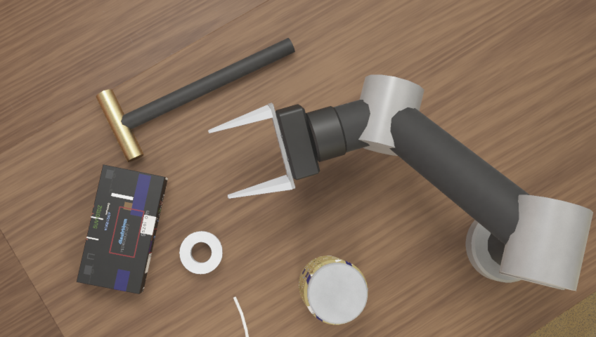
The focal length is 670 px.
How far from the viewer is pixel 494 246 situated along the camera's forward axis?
3.224 feet

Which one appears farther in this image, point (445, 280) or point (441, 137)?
point (445, 280)

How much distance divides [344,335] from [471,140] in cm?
36.5

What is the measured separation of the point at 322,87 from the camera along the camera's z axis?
1048mm

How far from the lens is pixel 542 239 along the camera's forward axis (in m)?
0.744

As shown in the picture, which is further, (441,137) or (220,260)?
(220,260)

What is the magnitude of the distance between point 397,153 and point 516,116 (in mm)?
281

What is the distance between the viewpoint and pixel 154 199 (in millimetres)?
978

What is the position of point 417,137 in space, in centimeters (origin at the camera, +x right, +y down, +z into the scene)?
(15.6, -4.0, 86.6)

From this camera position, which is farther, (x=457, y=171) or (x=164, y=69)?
(x=164, y=69)

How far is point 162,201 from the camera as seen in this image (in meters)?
1.006

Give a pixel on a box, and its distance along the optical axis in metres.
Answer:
[122, 229], 0.971 metres

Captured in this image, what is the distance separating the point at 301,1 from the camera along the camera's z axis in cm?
105.6

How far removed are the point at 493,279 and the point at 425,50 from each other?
371 millimetres

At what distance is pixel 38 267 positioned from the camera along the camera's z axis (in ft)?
3.266

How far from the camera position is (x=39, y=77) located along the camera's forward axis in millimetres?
1890

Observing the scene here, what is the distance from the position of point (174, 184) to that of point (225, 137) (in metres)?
0.107

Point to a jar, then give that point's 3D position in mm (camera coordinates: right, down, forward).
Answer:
[333,289], at (48, 163, 894)

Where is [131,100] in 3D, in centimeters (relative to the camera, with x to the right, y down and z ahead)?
(-25.7, -10.5, 102.5)

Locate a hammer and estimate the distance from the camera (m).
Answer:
(180, 96), 1.005 m
